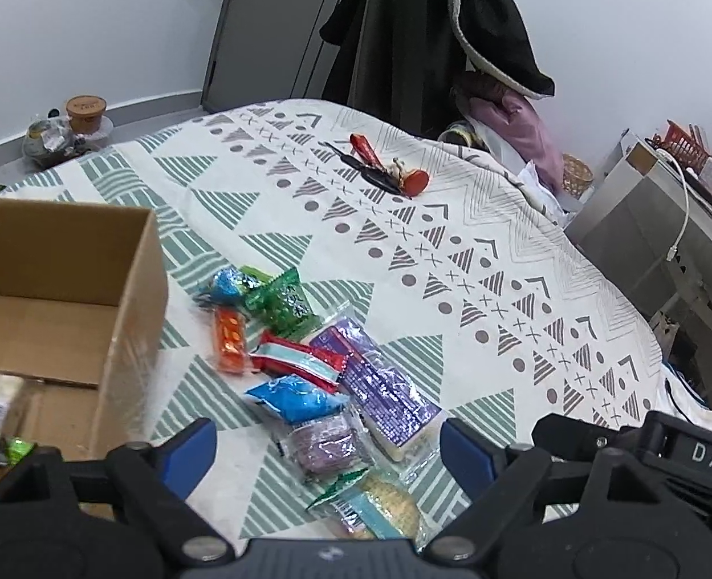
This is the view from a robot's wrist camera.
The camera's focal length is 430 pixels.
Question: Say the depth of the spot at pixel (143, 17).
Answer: Somewhere near 108.4 cm.

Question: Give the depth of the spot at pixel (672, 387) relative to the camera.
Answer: Looks like 50.4 cm.

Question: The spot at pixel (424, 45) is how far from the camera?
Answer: 61.2 cm from the camera.

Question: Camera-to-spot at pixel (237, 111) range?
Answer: I'd say 57.2 cm.

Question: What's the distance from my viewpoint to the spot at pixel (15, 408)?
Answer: Looks like 19.3 cm.

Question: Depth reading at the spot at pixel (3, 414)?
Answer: Estimated at 17.6 cm.

